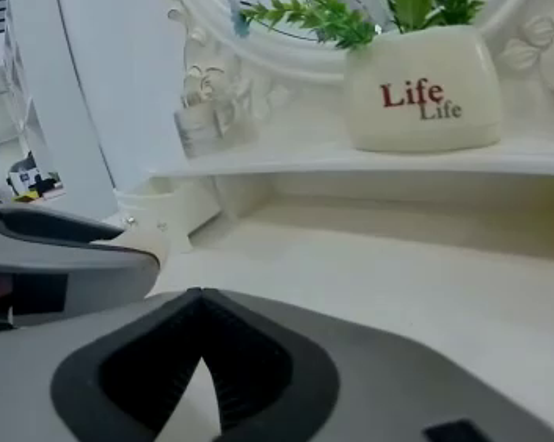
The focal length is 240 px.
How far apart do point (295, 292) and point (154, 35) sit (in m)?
0.556

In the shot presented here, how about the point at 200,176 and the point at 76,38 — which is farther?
the point at 76,38

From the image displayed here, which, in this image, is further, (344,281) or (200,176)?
(200,176)

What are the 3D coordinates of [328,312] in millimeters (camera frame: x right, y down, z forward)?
(40, 68, 182)

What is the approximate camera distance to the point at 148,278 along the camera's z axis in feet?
0.359

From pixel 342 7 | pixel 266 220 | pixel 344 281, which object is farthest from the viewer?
pixel 266 220

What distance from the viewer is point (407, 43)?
12.9 cm

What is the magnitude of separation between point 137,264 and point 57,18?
147.3 cm

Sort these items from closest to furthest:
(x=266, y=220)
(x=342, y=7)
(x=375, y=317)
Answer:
1. (x=342, y=7)
2. (x=375, y=317)
3. (x=266, y=220)

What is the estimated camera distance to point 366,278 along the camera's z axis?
0.208 metres

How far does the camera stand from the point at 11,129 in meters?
1.713

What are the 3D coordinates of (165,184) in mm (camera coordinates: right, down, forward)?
(-182, -58, 357)

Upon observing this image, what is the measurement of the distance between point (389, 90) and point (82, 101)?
4.267ft

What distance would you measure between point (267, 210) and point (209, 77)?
0.232 meters

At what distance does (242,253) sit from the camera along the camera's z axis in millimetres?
263

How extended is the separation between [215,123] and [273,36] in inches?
5.87

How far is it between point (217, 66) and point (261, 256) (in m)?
0.300

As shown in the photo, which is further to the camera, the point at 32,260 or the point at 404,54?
the point at 404,54

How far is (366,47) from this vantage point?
0.474 feet

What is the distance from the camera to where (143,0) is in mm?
325

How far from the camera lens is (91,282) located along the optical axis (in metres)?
0.082

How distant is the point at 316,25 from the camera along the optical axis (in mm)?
142

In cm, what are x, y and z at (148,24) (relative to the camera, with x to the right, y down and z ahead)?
(-26.0, -43.8, 35.8)
